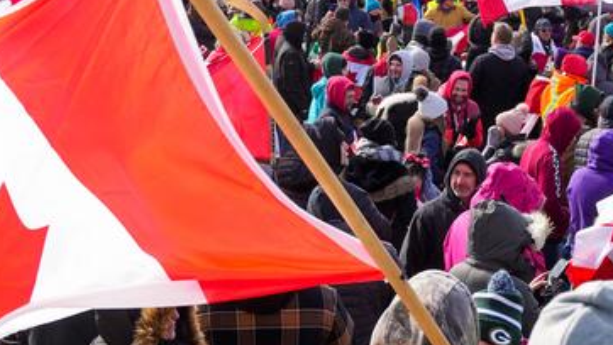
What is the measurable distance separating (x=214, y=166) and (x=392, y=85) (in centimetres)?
668

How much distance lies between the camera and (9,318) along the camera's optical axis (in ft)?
8.55

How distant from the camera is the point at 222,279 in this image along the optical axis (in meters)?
2.67

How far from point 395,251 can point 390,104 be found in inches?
83.3

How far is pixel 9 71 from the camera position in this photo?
288cm

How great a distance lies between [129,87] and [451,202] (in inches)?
121

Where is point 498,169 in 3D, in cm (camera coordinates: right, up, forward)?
(104, 1, 550)

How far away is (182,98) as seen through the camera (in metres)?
2.85

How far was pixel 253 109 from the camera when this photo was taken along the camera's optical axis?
17.7 ft

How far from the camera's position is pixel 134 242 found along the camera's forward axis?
2.70 m

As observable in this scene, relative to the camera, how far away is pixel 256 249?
107 inches

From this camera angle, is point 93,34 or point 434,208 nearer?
point 93,34

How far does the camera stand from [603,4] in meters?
8.94

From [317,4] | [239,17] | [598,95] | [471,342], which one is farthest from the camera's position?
[317,4]

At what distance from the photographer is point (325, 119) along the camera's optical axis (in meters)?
6.52

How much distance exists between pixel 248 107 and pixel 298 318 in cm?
184

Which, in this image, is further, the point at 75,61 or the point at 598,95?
the point at 598,95

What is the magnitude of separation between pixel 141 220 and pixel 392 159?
3.07m

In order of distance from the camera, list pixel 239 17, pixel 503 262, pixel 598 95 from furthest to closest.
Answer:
pixel 239 17 > pixel 598 95 > pixel 503 262

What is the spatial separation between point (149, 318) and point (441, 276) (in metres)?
0.89

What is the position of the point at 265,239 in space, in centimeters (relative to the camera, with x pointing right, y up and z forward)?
(-11, -17, 273)

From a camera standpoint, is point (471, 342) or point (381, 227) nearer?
point (471, 342)

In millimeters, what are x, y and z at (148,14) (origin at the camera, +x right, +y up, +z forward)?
(-431, 434, 2857)
